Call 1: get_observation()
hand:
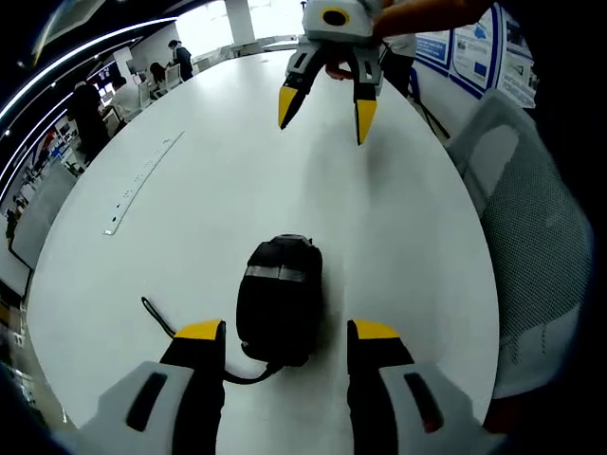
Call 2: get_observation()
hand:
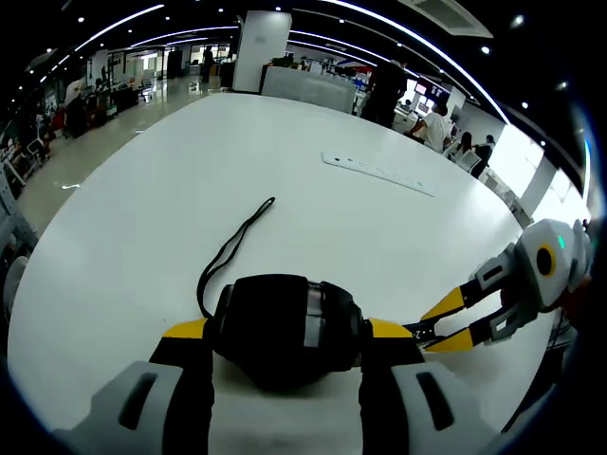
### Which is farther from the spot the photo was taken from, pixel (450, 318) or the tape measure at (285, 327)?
pixel (450, 318)

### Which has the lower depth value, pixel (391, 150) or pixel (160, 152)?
pixel (160, 152)

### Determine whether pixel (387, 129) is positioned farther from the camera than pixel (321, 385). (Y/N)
Y

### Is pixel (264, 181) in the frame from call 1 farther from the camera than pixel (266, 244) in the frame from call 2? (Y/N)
Y

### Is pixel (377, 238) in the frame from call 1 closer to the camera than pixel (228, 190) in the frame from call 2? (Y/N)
Y

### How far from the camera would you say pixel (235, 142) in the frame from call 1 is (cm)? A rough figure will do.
33

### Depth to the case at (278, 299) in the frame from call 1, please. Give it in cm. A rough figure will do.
10

